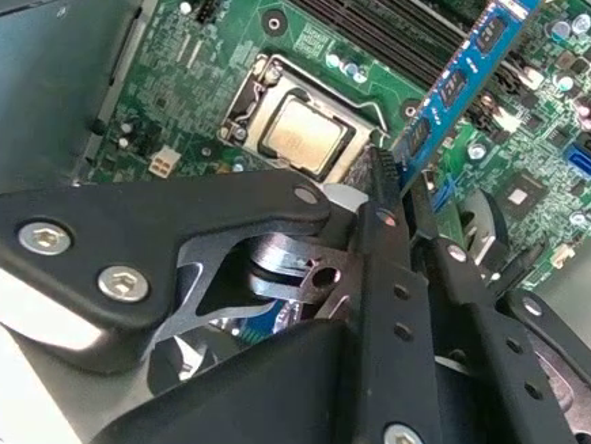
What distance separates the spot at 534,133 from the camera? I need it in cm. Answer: about 24.9cm
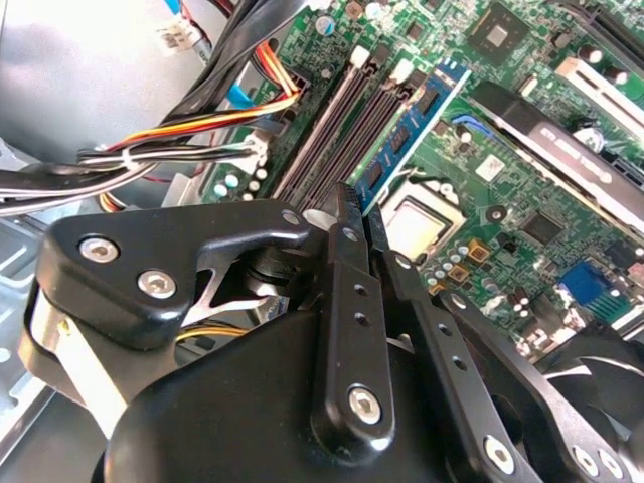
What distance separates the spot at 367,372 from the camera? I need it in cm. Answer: about 7.2cm
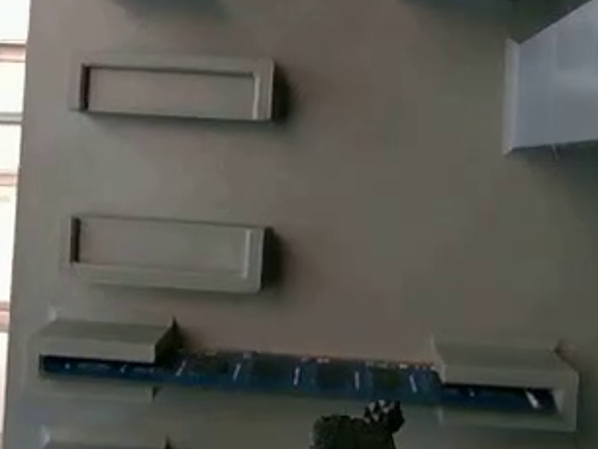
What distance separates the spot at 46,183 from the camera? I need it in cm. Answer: about 22.9cm
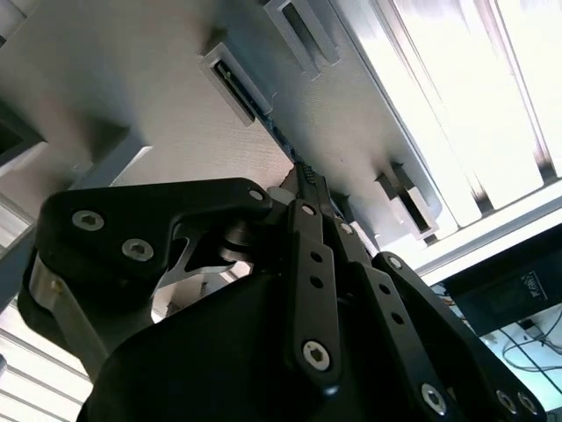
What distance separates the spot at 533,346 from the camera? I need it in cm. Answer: about 141.6cm
